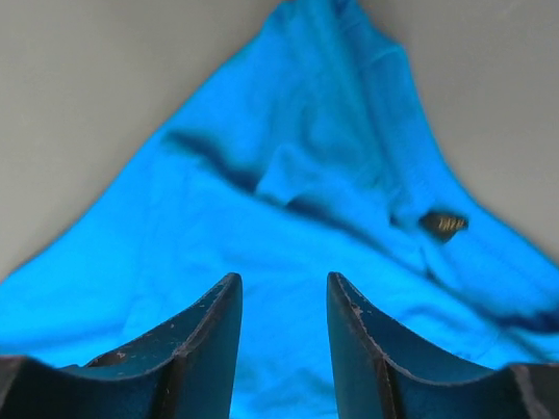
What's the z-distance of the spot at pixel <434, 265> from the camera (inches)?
Roughly 7.6 inches from the viewpoint.

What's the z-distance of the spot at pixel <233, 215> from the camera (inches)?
Roughly 8.3 inches from the viewpoint.

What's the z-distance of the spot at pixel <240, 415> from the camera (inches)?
Roughly 11.3 inches from the viewpoint.

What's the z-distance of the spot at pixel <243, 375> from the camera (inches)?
Roughly 10.4 inches from the viewpoint.

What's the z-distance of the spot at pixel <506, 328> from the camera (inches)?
Roughly 7.7 inches from the viewpoint.

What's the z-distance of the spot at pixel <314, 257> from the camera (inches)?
Roughly 8.2 inches from the viewpoint.

